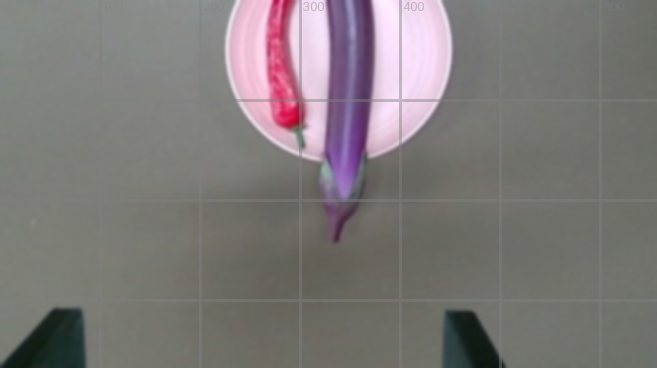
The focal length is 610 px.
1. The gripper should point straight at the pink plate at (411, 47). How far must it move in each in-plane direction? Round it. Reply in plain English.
I'd say 11 centimeters to the right and 7 centimeters up.
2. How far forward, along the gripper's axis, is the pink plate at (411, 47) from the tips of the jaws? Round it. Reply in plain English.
39 centimeters or so.
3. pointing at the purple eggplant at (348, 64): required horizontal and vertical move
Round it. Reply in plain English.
5 centimeters to the right and 6 centimeters up.
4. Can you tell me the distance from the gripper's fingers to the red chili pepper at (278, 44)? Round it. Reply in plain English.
38 centimeters, roughly.
